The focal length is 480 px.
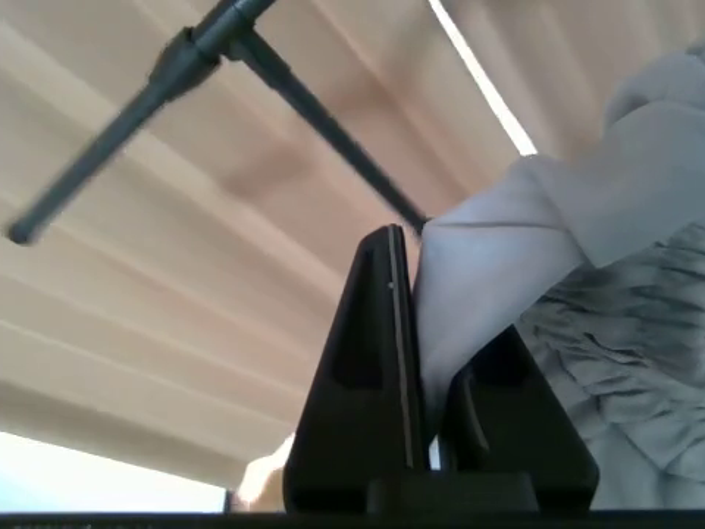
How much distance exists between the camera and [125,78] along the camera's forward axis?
60.4 cm

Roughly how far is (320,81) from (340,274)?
0.40 metres

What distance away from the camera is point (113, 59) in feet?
1.94

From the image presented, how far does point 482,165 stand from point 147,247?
571 millimetres

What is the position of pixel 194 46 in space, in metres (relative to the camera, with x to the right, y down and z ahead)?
(-0.112, -0.153, 0.340)

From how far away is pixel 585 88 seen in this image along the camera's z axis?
67.0cm

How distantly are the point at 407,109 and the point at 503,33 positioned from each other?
0.17 m

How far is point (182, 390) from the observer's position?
1079 millimetres

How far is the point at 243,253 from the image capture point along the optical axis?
34.18 inches

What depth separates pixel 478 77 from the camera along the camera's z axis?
62.8 cm

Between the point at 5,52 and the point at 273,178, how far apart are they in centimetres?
35.7

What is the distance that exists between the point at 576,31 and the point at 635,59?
109mm

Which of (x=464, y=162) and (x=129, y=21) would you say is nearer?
(x=129, y=21)

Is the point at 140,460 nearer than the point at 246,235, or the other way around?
the point at 246,235

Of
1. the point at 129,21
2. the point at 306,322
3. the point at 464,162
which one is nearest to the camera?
the point at 129,21

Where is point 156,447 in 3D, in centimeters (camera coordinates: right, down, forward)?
(-47.9, 44.5, 117.6)

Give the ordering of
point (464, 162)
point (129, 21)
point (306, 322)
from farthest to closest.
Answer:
1. point (306, 322)
2. point (464, 162)
3. point (129, 21)

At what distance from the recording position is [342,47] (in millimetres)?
629

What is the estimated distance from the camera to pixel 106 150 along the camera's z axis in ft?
1.34

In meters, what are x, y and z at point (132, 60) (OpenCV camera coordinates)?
(-0.270, -0.250, 0.594)

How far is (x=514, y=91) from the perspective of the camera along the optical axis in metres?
0.64

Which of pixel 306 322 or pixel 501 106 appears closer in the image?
pixel 501 106

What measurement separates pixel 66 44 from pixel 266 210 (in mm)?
344
